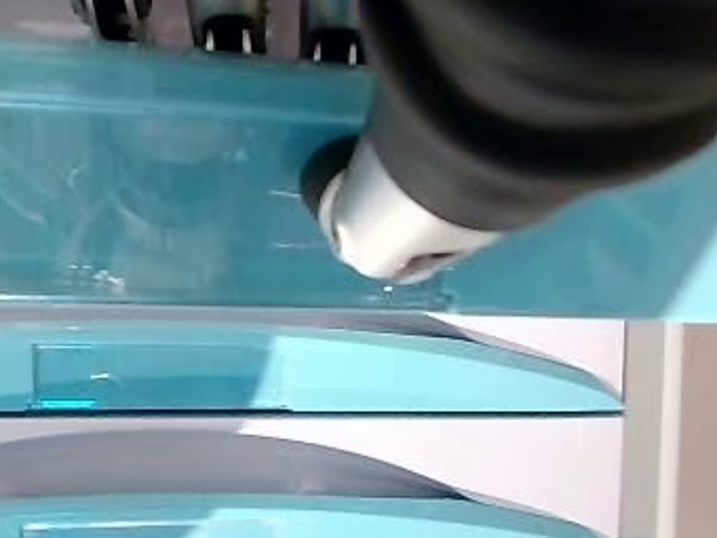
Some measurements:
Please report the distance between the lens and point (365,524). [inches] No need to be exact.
10 in
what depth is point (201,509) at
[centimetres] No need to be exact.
23 cm
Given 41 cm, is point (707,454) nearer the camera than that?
Yep
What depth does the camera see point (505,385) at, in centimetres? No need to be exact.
26 cm
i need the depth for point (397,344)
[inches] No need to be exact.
10 in
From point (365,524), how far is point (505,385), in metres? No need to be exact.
0.08 m
